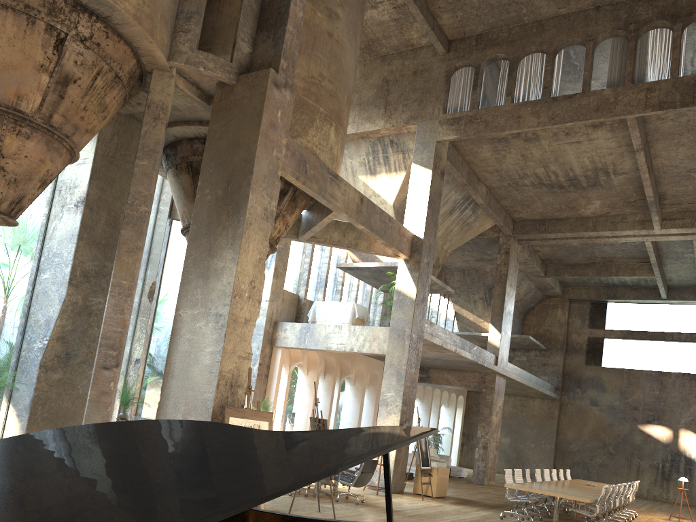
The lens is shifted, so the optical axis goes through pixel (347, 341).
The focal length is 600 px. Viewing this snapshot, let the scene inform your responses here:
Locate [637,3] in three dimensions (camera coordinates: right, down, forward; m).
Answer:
(6.33, -7.41, 13.06)

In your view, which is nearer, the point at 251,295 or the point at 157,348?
the point at 251,295

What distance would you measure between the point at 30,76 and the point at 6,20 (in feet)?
2.14

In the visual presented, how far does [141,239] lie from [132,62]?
2.58 metres

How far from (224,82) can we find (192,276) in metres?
3.09

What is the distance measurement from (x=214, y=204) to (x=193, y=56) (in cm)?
217

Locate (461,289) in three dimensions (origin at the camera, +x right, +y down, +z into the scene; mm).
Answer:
(5223, -2412, 27403)

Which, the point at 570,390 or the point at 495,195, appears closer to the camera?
the point at 495,195

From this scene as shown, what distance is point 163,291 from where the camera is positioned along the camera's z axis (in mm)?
53841

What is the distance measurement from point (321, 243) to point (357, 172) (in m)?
3.84

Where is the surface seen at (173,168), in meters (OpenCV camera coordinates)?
(-3.41, -3.39, 11.70)

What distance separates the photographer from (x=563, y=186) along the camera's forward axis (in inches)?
708

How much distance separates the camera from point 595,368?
2798 cm

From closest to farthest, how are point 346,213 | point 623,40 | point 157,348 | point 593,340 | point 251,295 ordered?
point 251,295
point 346,213
point 623,40
point 593,340
point 157,348

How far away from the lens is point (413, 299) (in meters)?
14.6

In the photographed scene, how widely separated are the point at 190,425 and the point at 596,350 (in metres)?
28.8

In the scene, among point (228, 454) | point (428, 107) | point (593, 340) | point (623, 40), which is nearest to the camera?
point (228, 454)

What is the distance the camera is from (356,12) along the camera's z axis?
1238 cm

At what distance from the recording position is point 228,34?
1084 centimetres

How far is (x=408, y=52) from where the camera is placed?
1602 centimetres

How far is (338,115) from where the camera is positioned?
12.0 m

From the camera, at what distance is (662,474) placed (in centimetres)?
2581

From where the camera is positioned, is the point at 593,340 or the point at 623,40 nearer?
the point at 623,40
